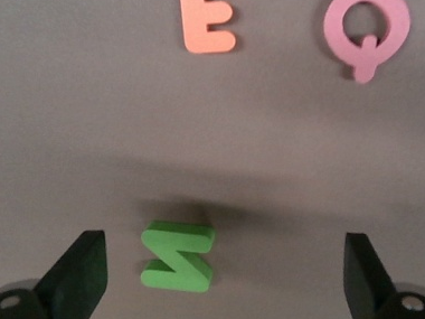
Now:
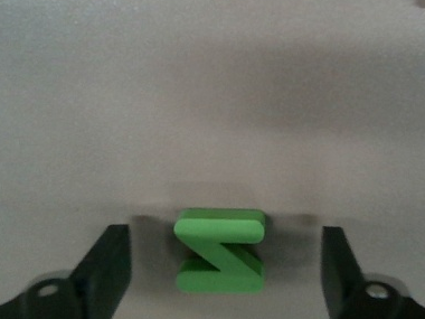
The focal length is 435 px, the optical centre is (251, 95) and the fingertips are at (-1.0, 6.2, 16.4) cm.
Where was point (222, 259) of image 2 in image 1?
[178, 263]
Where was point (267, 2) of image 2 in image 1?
[223, 67]
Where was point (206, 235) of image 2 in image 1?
[166, 244]
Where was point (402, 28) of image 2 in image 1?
[328, 94]
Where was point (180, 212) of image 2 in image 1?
[147, 222]
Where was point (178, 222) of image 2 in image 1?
[144, 231]
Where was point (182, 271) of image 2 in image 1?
[147, 269]
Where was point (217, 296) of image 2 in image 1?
[173, 291]
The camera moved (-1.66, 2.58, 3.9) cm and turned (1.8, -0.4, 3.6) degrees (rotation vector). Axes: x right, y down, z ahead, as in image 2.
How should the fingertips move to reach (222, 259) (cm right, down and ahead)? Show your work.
In image 1: (178, 263)
Lens distortion: small
With the camera's turn undone = (178, 263) rotated by (-1.8, 0.4, -3.6) degrees = (191, 283)
Shift in x = 191 - 222 = -31 px
Pixels from centre = 191 - 251 = -60 px
Depth = (focal length × move right - pixels from centre × move ahead) / shift = (435 × (-1.66) - (-60) × 3.9) / (-31) = (-722.1 - (-234)) / (-31) = -488.1 / (-31) = 15.7 cm
Right of the camera = (x - centre x) × depth / focal length = (222 - 251) × 15.7 / 435 = -1.0 cm
Down from the camera = (y - centre y) × depth / focal length = (259 - 95) × 15.7 / 435 = 5.9 cm
Offset = (right, down, depth) - fingertips = (-1.0, 5.9, 15.7) - (-1.0, 6.2, 16.4) = (0.0, -0.3, -0.7) cm
Between the fingers? yes
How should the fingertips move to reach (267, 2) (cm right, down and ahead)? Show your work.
In image 1: (223, 67)
Lens distortion: small
With the camera's turn undone = (223, 67) rotated by (-1.8, 0.4, -3.6) degrees = (225, 82)
Shift in y = 82 - 2 = 80 px
Pixels from centre = 82 - 95 = -13 px
Depth = (focal length × move down - pixels from centre × move ahead) / shift = (435 × 2.58 - (-13) × 3.9) / 80 = (1122.3 - (-50.7)) / 80 = 1173 / 80 = 14.7 cm
Right of the camera = (x - centre x) × depth / focal length = (267 - 251) × 14.7 / 435 = 0.5 cm
Down from the camera = (y - centre y) × depth / focal length = (2 - 95) × 14.7 / 435 = -3.1 cm
Offset = (right, down, depth) - fingertips = (0.5, -3.1, 14.7) - (-1.0, 6.2, 16.4) = (1.5, -9.3, -1.7) cm
Between the fingers? no
